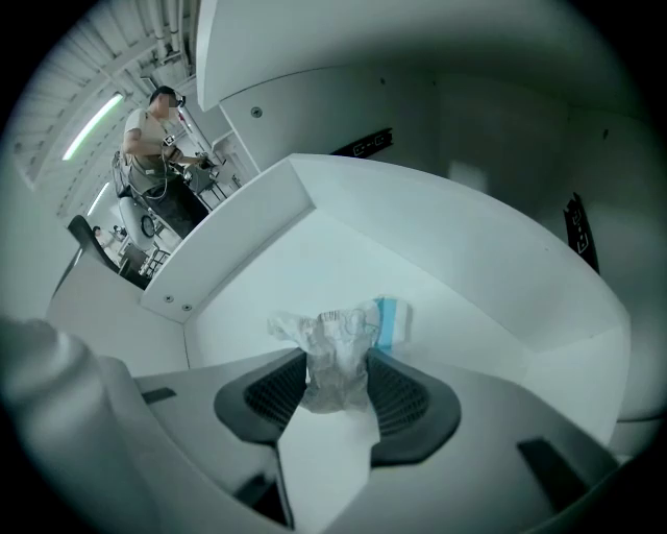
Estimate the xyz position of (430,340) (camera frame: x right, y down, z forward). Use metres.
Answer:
(0.071, 0.053, 0.101)

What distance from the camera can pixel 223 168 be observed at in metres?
1.054

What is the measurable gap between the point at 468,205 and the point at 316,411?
16.3 cm

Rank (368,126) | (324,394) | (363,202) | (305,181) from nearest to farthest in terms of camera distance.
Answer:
(324,394) < (363,202) < (305,181) < (368,126)

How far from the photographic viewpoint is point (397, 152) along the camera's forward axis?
12.12 inches

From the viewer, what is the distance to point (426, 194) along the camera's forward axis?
0.282ft

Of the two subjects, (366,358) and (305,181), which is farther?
(305,181)

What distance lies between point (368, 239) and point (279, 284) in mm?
113

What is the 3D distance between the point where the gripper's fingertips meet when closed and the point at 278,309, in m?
0.076

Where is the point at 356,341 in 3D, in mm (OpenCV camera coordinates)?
(14, 47, 95)

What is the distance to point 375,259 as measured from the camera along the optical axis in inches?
6.06

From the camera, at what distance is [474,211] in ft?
0.223

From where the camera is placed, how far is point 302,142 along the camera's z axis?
0.196 meters

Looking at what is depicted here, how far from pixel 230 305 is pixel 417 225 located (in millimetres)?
224

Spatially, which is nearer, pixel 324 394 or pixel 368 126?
pixel 324 394

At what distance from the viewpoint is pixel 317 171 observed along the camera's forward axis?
0.160 m

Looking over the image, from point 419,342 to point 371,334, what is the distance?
1.53 inches

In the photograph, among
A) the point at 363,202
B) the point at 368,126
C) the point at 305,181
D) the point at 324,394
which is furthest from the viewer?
the point at 368,126

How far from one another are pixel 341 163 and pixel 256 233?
0.486ft

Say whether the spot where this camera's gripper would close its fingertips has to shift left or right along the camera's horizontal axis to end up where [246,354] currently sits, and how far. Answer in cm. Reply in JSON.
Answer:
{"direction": "left", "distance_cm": 8.7}

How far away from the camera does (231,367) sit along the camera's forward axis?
5.23 inches

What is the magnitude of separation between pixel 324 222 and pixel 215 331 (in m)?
0.205

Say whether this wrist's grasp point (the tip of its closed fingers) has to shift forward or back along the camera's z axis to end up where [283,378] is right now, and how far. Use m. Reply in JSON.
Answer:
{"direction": "back", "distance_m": 0.036}

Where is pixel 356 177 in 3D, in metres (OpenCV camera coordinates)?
(0.018, -0.079, 0.123)

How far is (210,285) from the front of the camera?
0.196 meters

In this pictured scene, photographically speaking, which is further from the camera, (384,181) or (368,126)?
(368,126)

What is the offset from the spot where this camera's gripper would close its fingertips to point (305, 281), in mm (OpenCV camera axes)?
(-25, -40, 62)
